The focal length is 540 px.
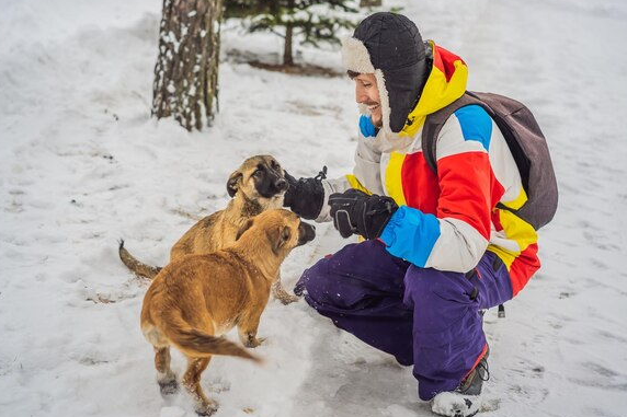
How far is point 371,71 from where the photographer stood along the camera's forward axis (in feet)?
9.89

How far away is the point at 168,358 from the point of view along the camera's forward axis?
2.73 meters

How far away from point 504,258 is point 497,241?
150mm

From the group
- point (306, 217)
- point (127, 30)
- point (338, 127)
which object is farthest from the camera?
point (127, 30)

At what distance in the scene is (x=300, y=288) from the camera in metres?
3.86

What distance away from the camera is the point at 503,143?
299 centimetres

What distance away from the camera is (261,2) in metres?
9.42

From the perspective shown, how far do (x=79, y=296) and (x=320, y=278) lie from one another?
1.57 m

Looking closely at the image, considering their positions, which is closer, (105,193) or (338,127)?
(105,193)

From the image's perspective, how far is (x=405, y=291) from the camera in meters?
3.21

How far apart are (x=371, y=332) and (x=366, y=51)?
1.68m

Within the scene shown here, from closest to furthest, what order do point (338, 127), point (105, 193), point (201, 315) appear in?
point (201, 315) → point (105, 193) → point (338, 127)

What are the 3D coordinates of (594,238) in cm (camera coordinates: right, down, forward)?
(269, 28, 523)

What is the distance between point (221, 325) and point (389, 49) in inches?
68.8

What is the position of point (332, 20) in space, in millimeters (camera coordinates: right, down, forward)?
(336, -3302, 9575)

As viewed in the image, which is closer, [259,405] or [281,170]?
[259,405]

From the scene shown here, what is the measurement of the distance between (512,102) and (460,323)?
141cm

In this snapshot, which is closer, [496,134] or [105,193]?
[496,134]

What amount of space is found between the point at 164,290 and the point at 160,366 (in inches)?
15.9

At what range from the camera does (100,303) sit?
348cm

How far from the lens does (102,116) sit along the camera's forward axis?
6.49 meters

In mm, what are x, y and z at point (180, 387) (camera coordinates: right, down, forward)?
(-687, 928, 2802)

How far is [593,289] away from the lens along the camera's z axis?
4.28m
